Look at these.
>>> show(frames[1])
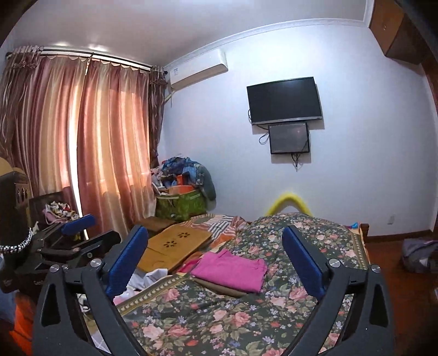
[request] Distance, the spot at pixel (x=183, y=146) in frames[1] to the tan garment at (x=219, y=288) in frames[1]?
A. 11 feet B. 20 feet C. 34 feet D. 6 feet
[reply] D. 6 feet
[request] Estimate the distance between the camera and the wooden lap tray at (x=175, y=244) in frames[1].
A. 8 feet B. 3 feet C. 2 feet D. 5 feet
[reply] B. 3 feet
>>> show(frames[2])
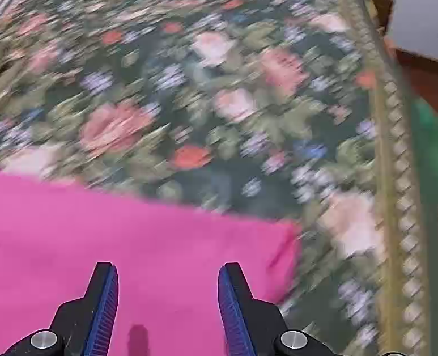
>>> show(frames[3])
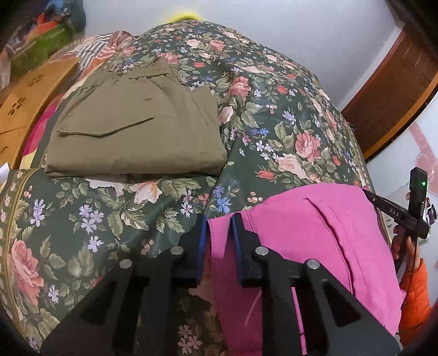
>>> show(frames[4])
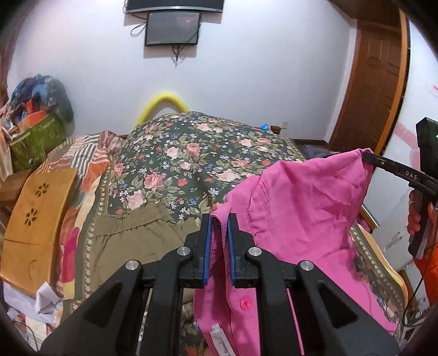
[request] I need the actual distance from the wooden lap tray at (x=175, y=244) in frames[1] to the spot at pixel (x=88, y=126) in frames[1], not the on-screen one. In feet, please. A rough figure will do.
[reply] 5 feet
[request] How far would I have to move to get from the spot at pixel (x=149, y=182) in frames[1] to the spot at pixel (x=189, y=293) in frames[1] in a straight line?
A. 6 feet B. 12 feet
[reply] A. 6 feet
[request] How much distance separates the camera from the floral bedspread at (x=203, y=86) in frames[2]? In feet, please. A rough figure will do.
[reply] 1 foot
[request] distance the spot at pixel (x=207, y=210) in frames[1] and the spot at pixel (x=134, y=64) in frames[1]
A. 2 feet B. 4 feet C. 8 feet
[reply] C. 8 feet
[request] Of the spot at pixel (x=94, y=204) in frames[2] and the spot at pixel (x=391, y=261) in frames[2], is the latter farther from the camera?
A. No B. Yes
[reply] B. Yes
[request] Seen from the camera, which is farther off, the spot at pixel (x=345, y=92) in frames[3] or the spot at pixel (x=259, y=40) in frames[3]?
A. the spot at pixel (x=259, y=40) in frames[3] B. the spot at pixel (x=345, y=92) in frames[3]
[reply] B. the spot at pixel (x=345, y=92) in frames[3]
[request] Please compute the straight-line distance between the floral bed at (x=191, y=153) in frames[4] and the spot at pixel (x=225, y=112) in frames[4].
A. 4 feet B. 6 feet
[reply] A. 4 feet
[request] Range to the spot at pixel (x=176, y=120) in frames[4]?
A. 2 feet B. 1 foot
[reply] A. 2 feet
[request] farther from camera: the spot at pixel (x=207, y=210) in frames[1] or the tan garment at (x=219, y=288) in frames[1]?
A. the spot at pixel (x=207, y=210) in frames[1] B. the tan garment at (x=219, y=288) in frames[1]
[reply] A. the spot at pixel (x=207, y=210) in frames[1]
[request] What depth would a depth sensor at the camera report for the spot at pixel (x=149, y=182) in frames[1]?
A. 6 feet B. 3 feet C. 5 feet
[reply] A. 6 feet
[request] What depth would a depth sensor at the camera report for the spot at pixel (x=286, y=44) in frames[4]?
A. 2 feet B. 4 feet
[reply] B. 4 feet
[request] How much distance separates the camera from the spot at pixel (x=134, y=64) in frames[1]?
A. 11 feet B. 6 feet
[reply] B. 6 feet
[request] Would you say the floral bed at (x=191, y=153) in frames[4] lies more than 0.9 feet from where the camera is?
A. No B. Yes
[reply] B. Yes
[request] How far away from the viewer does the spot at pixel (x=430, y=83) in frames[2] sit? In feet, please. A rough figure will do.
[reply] 5 feet
